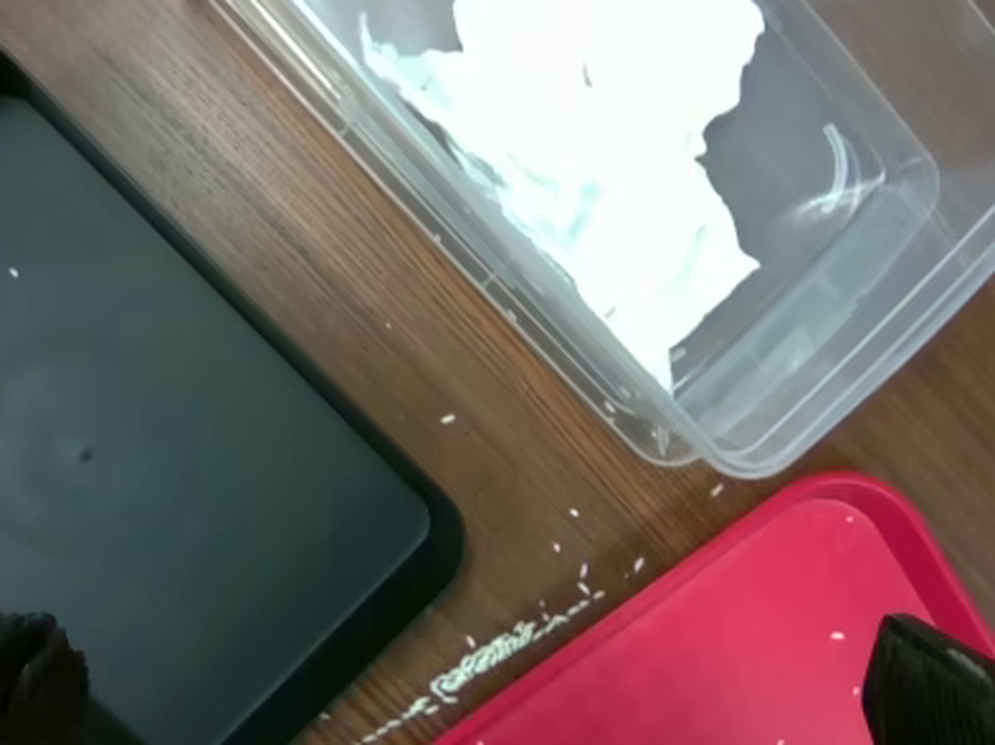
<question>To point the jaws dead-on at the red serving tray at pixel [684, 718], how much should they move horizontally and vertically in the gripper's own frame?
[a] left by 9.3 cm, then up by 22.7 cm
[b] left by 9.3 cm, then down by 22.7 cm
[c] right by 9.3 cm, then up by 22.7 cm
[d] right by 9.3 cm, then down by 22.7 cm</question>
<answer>[d]</answer>
